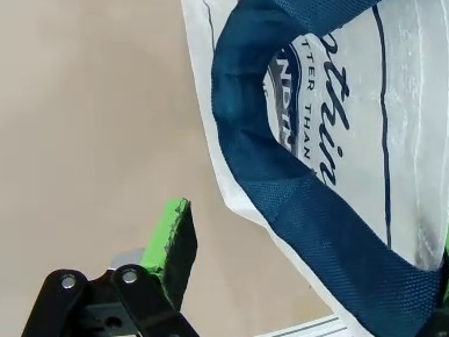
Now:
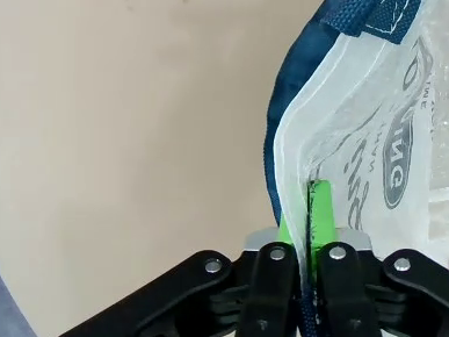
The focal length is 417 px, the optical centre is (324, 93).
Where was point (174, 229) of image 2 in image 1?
out of view
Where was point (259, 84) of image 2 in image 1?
[71, 91]
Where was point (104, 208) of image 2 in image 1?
out of view
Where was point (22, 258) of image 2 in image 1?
out of view
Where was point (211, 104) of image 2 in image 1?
[24, 105]
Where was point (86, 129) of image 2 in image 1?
out of view
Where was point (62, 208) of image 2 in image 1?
out of view
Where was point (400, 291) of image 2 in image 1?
on the gripper
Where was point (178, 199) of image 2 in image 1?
out of view
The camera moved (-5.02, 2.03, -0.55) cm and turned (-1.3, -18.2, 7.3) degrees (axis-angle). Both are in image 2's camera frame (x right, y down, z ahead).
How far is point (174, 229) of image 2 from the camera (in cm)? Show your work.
Same point in image 1: out of view, so can't triangulate
Depth by eye ≈ 40.0 cm
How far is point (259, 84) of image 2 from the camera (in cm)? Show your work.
Same point in image 1: (71, 91)
Lens distortion: too large to triangulate
Depth by eye ≈ 38.5 cm
